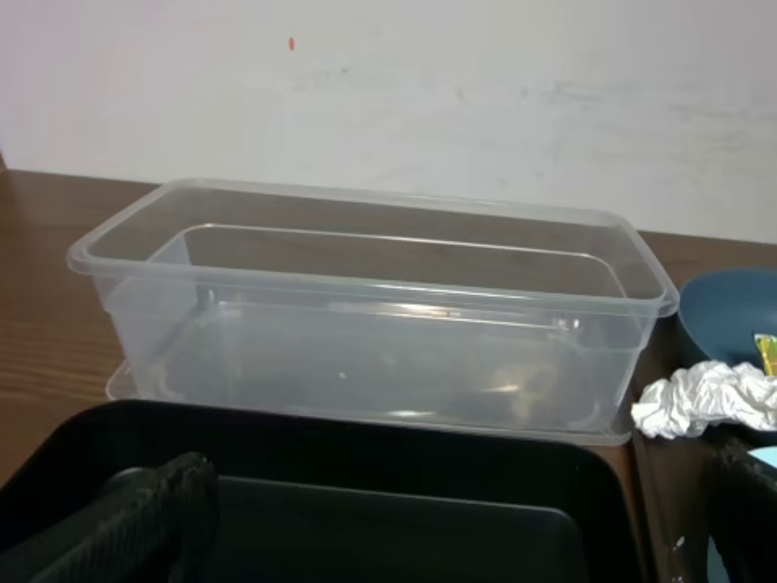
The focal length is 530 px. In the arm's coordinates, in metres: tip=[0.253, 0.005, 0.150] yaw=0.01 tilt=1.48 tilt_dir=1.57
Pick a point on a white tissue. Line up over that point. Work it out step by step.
White tissue: at (714, 394)
Spot straight below the gripper: below the picture
Error right in the picture ≈ 0.163 m
Error up in the picture ≈ 0.164 m
Picture right, in the arm's axes = (cos(yaw), sin(yaw)) = (cos(0.01), sin(0.01)) = (1.000, 0.010)
Picture up, in the arm's axes = (-sin(yaw), cos(yaw)) = (-0.010, 1.000)
Move = error right × picture right + error up × picture up = 0.163 × (1.000, 0.010) + 0.164 × (-0.010, 1.000) = (0.161, 0.166) m
New position = tip + move = (0.253, 0.005) + (0.161, 0.166) = (0.414, 0.171) m
Distance to move = √(0.161² + 0.166²) = 0.231 m
Already lined up (within 0.02 m)? 0.231 ≥ 0.02, so no
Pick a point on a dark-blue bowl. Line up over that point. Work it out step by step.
Dark-blue bowl: at (738, 302)
Spot straight below the gripper: below the picture
Error right in the picture ≈ 0.253 m
Error up in the picture ≈ 0.308 m
Picture right, in the arm's axes = (cos(yaw), sin(yaw)) = (cos(0.01), sin(0.01)) = (1.000, 0.010)
Picture up, in the arm's axes = (-sin(yaw), cos(yaw)) = (-0.010, 1.000)
Move = error right × picture right + error up × picture up = 0.253 × (1.000, 0.010) + 0.308 × (-0.010, 1.000) = (0.250, 0.311) m
New position = tip + move = (0.253, 0.005) + (0.250, 0.311) = (0.503, 0.316) m
Distance to move = √(0.250² + 0.311²) = 0.399 m
Already lined up (within 0.02 m)? 0.399 ≥ 0.02, so no
